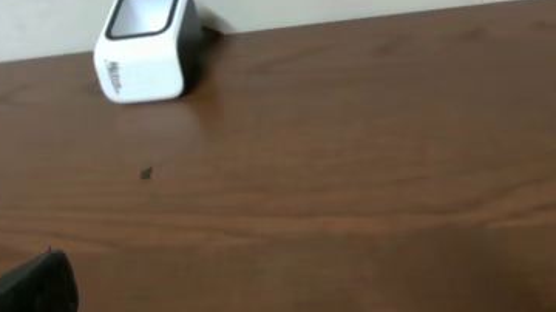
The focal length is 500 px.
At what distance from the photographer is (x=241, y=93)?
19.67 inches

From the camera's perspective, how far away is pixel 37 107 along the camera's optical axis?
0.563 m

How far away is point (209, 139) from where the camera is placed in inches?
17.49

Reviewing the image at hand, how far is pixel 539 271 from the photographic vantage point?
27.2 centimetres

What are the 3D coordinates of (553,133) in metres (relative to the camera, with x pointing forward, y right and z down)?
(0.357, 0.206, -0.016)

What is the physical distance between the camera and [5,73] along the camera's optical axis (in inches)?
26.23

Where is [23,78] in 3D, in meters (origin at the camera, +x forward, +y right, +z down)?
(0.640, -0.314, -0.098)

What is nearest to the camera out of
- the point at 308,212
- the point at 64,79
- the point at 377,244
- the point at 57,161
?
the point at 377,244

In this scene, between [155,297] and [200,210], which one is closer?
[155,297]

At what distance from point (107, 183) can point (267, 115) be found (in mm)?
146

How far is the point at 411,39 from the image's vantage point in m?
0.521

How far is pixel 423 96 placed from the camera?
430mm

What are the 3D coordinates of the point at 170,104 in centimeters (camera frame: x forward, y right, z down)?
(51.1, -10.6, -5.3)

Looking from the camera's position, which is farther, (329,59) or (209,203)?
(329,59)

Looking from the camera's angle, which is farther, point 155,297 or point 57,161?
point 57,161

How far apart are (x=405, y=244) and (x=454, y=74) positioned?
211 mm

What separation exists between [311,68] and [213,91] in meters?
0.102

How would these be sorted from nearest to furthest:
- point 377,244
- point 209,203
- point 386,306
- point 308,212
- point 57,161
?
point 386,306, point 377,244, point 308,212, point 209,203, point 57,161

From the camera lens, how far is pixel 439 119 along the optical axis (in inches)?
15.77

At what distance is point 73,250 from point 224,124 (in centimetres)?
16.3

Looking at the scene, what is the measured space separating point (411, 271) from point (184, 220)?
0.539ft

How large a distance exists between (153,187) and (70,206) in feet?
0.216

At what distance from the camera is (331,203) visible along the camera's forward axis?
0.350 meters
